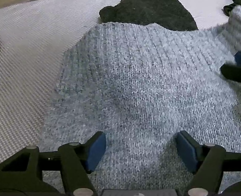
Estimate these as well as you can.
(1) Find the depth of the bed at (13,112). (Unit: centimeters)
Solution: 22.8
(2) Measure the straight-line distance from the bed at (13,112) to the spot at (197,88). (Unit: centimeters)
Solution: 21.8
(3) Judging from the image, how far is the spot at (24,60) from the spot at (20,17) in centimeters?
Solution: 19.8
(4) How far away does the spot at (20,17) sit from the point where this was shot in centimeters?
Solution: 41.4
(5) Check whether the distance from the camera to the spot at (73,125) exceeds 20 cm.
Solution: no
(6) Depth estimate for the spot at (24,60), please. (Unit: centimeters)
Solution: 29.8
